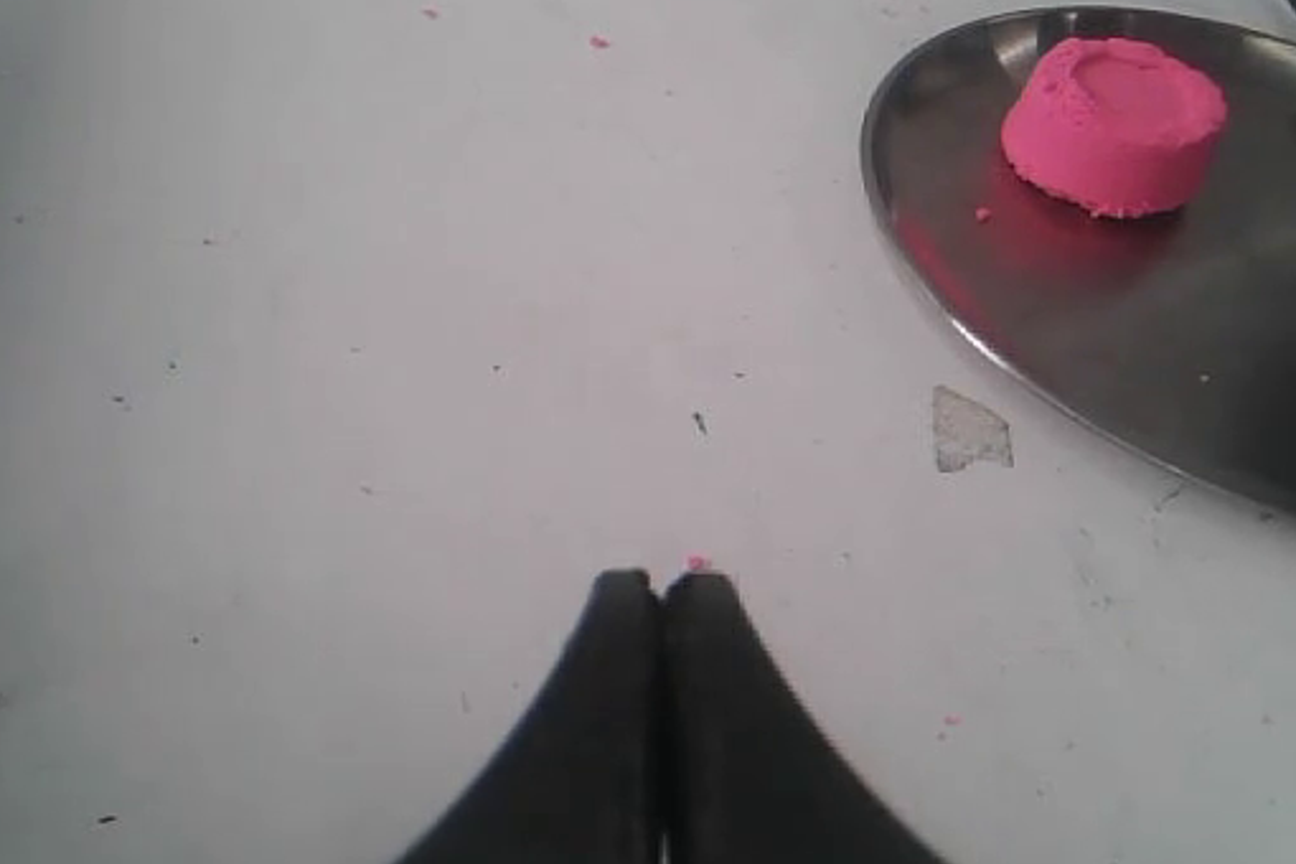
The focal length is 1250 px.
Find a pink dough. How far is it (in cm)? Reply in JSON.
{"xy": [1111, 130], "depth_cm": 39.5}
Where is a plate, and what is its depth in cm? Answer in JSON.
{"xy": [1264, 336], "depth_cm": 37.8}
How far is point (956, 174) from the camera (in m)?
0.421
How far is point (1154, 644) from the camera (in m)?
0.291
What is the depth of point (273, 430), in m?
0.303
